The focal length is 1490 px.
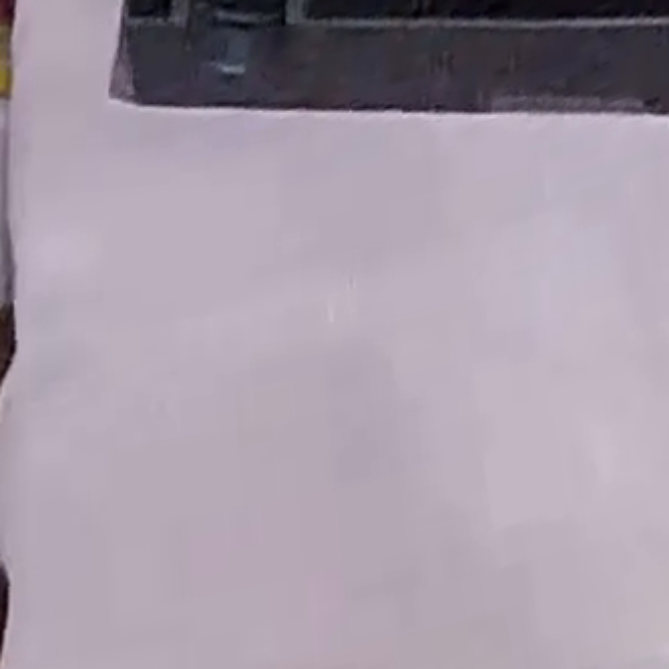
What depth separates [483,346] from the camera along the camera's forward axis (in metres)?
0.299

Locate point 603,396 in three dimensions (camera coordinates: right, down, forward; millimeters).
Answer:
(53, 12, 293)

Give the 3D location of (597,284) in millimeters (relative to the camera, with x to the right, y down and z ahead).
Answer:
(54, -10, 305)

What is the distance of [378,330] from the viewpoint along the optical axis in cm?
30.3

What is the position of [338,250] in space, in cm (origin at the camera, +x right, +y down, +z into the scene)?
(0.1, -1.8, 31.0)

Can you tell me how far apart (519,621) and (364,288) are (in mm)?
76

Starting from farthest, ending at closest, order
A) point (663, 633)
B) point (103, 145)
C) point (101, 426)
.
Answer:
point (103, 145) > point (101, 426) > point (663, 633)

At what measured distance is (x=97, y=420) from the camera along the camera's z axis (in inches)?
11.69

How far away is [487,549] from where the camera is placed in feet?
0.906

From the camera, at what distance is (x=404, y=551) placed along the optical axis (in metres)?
0.278

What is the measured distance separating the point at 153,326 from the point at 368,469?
55 mm

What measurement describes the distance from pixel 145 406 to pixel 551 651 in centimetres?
9.3

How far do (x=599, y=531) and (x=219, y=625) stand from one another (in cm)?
7.2

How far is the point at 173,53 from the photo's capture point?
1.090 ft

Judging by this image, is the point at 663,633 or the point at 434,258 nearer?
the point at 663,633

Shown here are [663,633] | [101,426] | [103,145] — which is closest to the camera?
[663,633]

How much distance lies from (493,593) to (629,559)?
0.084ft

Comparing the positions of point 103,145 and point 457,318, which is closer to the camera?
point 457,318

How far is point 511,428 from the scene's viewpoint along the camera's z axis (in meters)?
0.288

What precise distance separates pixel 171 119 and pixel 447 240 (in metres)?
0.072

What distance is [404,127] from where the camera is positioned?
1.089 feet

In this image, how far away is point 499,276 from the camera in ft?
1.004
